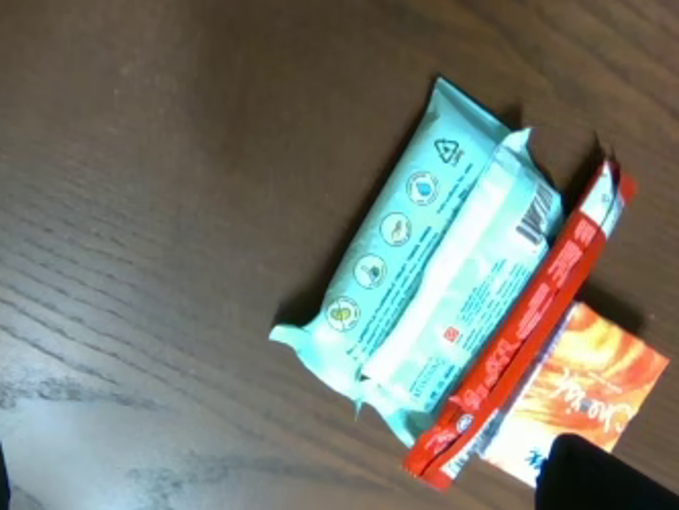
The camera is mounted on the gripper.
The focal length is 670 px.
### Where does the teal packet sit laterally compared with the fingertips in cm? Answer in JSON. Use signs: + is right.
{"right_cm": 6.9}

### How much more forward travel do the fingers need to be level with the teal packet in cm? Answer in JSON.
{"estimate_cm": 15.4}

